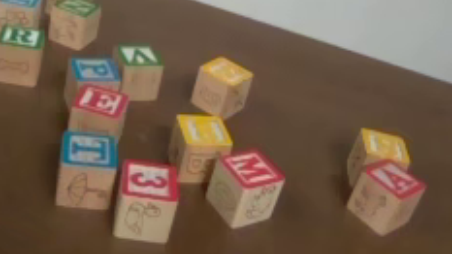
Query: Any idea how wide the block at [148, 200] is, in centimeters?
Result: 3.0 cm
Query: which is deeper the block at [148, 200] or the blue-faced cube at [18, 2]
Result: the blue-faced cube
